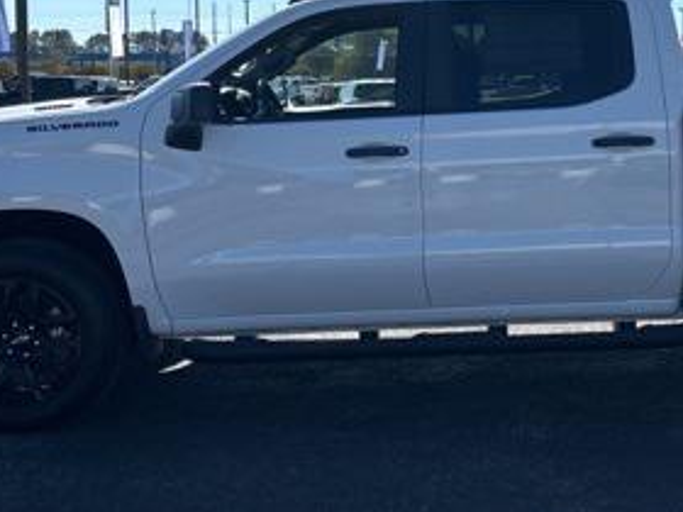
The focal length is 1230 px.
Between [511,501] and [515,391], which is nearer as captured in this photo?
[511,501]

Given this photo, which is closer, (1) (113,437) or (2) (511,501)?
(2) (511,501)

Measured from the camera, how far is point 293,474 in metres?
5.24

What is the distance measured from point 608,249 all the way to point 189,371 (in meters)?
2.69

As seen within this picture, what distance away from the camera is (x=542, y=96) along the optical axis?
18.0 feet

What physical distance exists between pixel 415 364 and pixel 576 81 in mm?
2203

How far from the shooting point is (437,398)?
6280mm

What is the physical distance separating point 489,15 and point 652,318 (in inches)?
62.8

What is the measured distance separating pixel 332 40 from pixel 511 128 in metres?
0.94

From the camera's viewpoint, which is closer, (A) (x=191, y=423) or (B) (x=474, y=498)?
(B) (x=474, y=498)

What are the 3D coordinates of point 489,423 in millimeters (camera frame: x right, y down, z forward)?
(694, 778, 5806)

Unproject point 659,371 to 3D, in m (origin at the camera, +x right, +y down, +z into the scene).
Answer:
(1.73, 0.63, 6.63)

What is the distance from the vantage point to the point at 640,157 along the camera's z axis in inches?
213

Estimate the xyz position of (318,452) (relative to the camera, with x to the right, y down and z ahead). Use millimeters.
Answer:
(-94, 853, 5509)

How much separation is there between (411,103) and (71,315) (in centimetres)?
180

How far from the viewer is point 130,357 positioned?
6247 millimetres

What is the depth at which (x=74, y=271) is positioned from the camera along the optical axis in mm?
5666

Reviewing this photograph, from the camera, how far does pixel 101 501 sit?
505 cm

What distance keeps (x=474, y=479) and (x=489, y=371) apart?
1750 millimetres

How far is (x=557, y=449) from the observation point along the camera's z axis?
17.7 feet

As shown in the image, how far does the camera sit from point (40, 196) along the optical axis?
559 cm
